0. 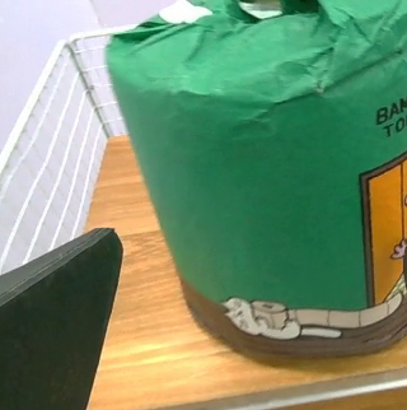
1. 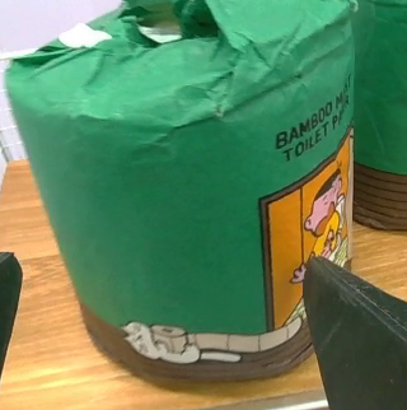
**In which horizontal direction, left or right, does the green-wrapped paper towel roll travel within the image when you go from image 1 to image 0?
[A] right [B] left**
A

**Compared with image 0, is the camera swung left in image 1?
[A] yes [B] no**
B

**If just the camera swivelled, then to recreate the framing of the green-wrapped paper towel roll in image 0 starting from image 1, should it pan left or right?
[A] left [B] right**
A

